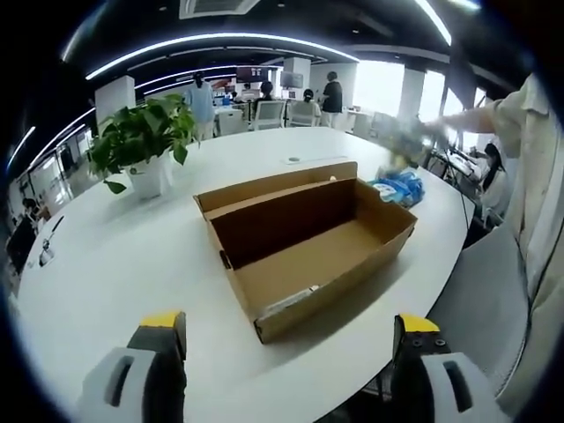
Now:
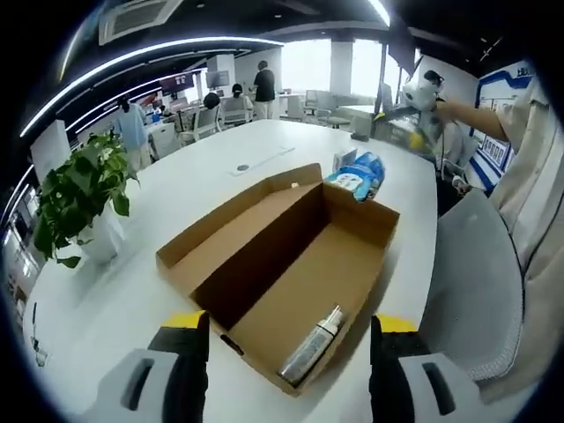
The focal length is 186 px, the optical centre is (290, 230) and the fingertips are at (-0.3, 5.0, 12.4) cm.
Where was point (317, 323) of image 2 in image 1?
[309, 287]
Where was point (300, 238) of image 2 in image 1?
[323, 221]
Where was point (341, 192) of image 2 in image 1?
[369, 190]
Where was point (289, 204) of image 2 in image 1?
[319, 184]
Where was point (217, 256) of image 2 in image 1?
[244, 205]
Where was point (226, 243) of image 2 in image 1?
[256, 201]
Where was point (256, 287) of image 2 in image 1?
[269, 245]
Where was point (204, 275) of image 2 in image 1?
[227, 211]
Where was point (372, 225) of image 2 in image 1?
[390, 226]
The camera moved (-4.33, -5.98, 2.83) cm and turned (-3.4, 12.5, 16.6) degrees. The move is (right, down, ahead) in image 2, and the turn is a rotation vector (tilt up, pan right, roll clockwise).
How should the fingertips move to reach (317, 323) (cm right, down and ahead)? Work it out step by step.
Same point in image 1: (309, 287)
Lens distortion: too large to triangulate
Depth ~ 23.5 cm
Right of the camera ~ 3.7 cm
Down from the camera ~ 13.0 cm
From the fingertips = (right, down, depth) - fingertips = (3.7, 13.0, 23.5) - (-0.3, 5.0, 12.4) = (4.0, 8.0, 11.1) cm
Would the fingertips close on that exact spot? no
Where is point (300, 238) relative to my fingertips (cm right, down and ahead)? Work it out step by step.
Same point in image 1: (323, 221)
Lens distortion: small
Corrected for the turn = (323, 221) rotated by (3.4, -12.5, -16.6) degrees = (277, 207)
Disparity in y = 207 - 238 = -31 px
Pixels from centre = 207 - 230 = -23 px
Depth = (focal length * move down - pixels from centre * move ahead) / disparity = (186 * (-5.98) - (-23) * 2.83) / (-31) = (-1112.28 - (-65.09)) / (-31) = -1047.19 / (-31) = 33.8 cm
Right of the camera = (x - centre x) * depth / focal length = (300 - 290) * 33.8 / 186 = 1.8 cm
Down from the camera = (y - centre y) * depth / focal length = (238 - 230) * 33.8 / 186 = 1.5 cm
From the fingertips = (right, down, depth) - fingertips = (1.8, 1.5, 33.8) - (-0.3, 5.0, 12.4) = (2.1, -3.5, 21.4) cm
Would the fingertips close on that exact spot? no
